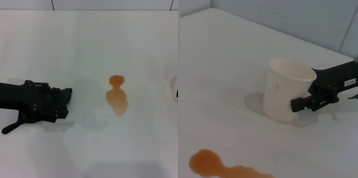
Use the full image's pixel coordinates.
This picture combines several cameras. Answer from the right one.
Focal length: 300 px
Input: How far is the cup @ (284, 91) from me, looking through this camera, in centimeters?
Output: 43.9 cm
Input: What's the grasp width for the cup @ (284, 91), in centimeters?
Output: 6.4 cm
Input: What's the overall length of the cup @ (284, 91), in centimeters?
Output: 9.8 cm
